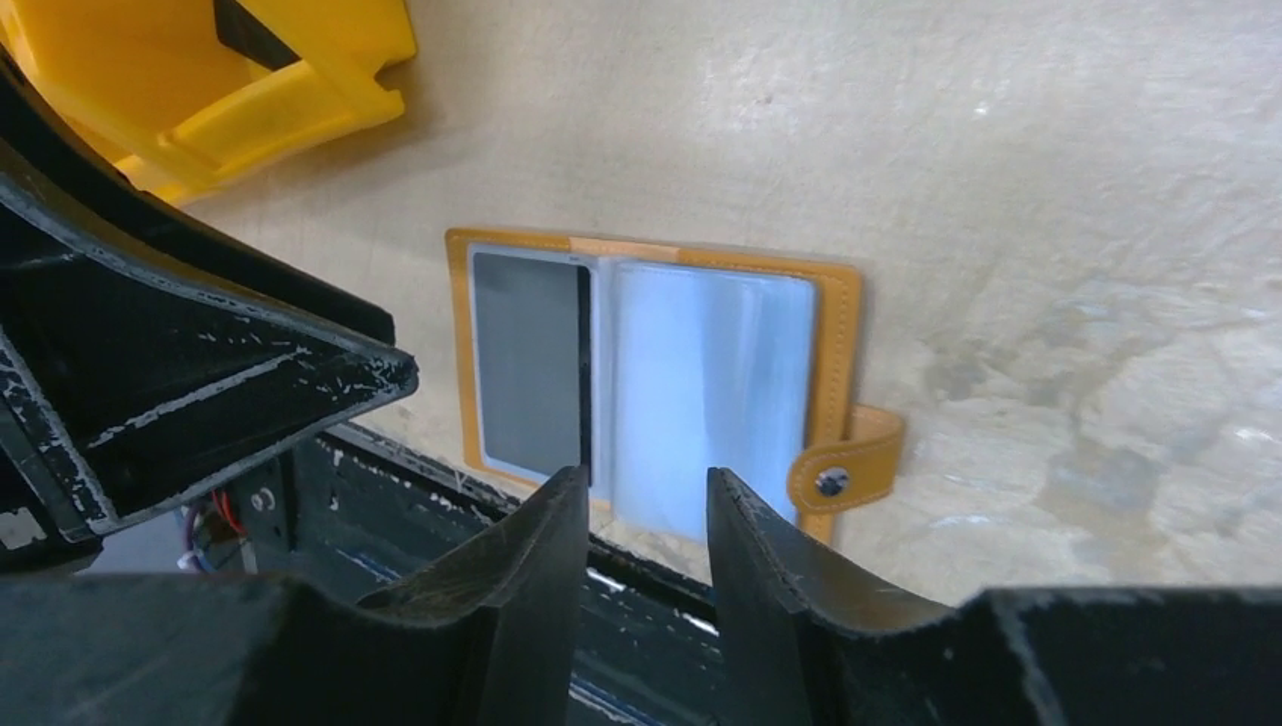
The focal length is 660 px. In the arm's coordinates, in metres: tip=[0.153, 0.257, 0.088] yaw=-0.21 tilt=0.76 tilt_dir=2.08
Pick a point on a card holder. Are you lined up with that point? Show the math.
Card holder: at (691, 316)
Spot straight below the gripper: (766, 404)
Gap right in the picture ≈ -0.027 m
Gap up in the picture ≈ 0.026 m
Picture right, in the arm's axes = (cos(yaw), sin(yaw)) = (cos(-0.21), sin(-0.21)) = (0.978, -0.208)
Picture up, in the arm's axes = (-sin(yaw), cos(yaw)) = (0.208, 0.978)
Move = gap right × picture right + gap up × picture up = -0.027 × (0.978, -0.208) + 0.026 × (0.208, 0.978) = (-0.021, 0.031) m
Target = tip + move = (0.153, 0.257) + (-0.021, 0.031) = (0.132, 0.288) m
Length of the move = √((-0.021)² + 0.031²) = 0.037 m
Lined up (within 0.02 m)? 0.037 ≥ 0.02, so no
